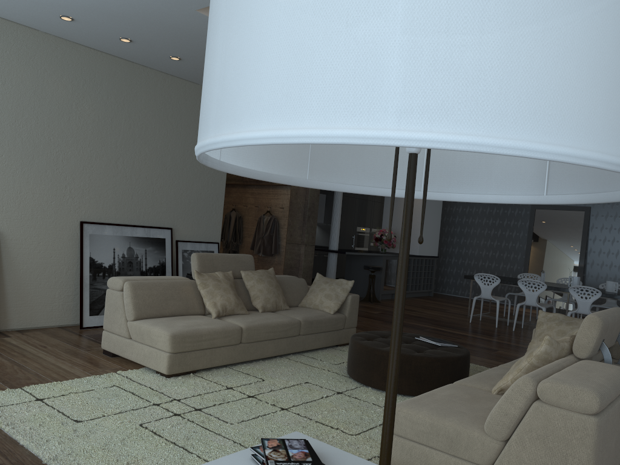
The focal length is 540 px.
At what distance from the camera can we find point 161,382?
4051 mm

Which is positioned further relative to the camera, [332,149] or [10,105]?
[10,105]

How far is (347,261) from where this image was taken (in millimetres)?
11238

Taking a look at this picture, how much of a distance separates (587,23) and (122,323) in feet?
14.9

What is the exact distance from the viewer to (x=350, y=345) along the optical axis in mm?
4685

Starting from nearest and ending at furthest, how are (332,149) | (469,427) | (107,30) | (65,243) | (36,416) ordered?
(332,149)
(469,427)
(36,416)
(107,30)
(65,243)

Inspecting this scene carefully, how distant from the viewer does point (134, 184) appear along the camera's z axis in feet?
20.6

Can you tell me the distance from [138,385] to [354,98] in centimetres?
383

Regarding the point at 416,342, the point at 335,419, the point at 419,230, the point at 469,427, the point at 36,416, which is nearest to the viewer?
the point at 469,427

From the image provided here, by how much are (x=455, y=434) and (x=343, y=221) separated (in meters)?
10.8

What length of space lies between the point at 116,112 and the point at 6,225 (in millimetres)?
1698

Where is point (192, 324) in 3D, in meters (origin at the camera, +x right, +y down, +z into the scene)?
(-0.98, 0.77, 4.48)

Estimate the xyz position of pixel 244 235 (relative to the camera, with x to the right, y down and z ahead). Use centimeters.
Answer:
(-120, 5, 977)

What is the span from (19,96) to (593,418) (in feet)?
17.8

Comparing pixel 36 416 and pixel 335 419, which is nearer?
pixel 36 416

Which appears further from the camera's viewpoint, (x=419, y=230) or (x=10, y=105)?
(x=419, y=230)

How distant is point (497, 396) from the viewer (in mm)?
3153

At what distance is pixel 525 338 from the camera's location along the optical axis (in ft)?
25.4

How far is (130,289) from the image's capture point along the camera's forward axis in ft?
14.9

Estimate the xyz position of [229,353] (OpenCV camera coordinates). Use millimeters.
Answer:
(-695, 1044, 4618)

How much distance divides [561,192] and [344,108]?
65cm

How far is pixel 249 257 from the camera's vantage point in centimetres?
575

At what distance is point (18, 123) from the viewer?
17.2 feet
